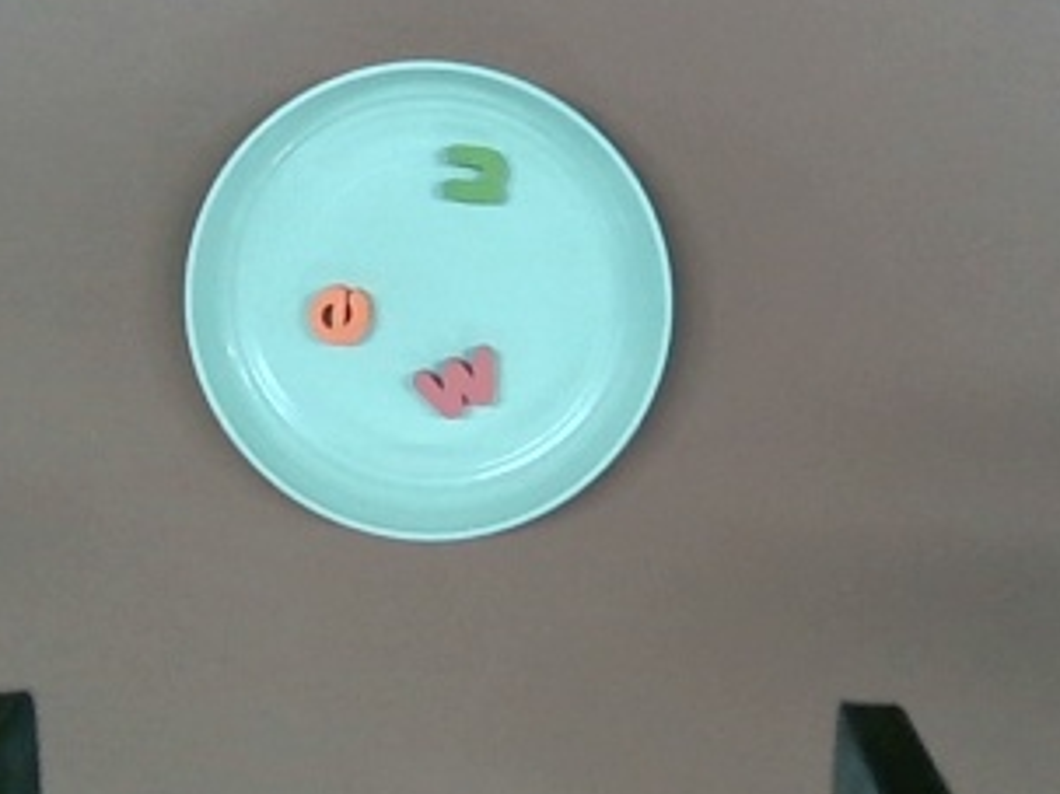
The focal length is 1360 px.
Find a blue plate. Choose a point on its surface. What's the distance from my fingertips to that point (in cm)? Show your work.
Where the fingertips would meet: at (447, 732), depth ≈ 16.4 cm
Blue plate: at (439, 190), depth ≈ 56.5 cm
Forward = object depth − fingertip depth = 56.5 − 16.4 = 40.1 cm
Right of the fingertips ≈ -3.0 cm
Down from the fingertips ≈ -8.0 cm
Total distance = √(forward² + right² + down²) = √(40.1² + (-3.0)² + (-8.0)²) = 41.0 cm
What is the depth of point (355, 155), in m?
0.56
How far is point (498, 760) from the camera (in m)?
0.60
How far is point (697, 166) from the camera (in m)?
0.57
